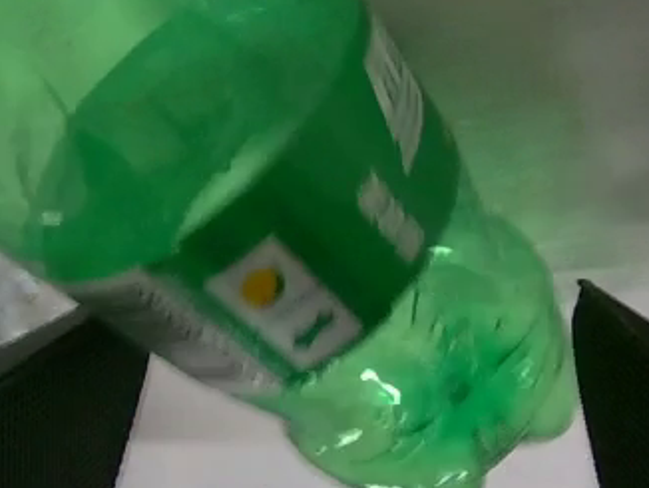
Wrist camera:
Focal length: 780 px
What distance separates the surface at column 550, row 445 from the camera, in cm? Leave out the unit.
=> 26.7
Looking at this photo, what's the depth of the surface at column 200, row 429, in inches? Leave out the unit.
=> 14.1
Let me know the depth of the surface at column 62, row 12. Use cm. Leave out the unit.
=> 9.4
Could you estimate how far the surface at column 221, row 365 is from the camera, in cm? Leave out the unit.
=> 11.1
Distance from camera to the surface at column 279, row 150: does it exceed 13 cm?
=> No.
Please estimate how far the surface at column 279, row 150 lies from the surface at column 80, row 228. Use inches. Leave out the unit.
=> 1.0
